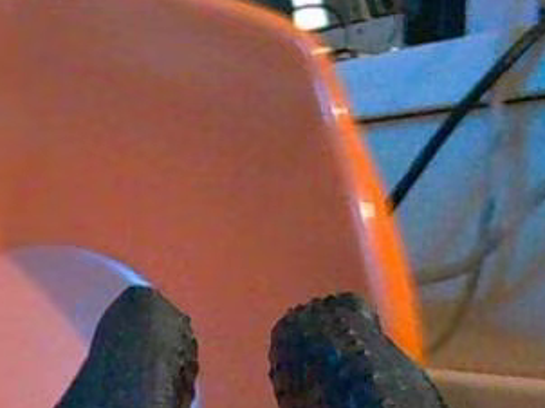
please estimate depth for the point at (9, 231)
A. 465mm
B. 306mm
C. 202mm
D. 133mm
C. 202mm
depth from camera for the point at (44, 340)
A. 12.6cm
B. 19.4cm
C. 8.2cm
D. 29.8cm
B. 19.4cm
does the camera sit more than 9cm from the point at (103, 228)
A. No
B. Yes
B. Yes
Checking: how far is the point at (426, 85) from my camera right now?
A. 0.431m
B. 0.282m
A. 0.431m
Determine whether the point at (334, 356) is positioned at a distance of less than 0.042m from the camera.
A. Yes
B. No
B. No
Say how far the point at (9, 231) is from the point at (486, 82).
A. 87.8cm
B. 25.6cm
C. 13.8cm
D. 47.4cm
B. 25.6cm
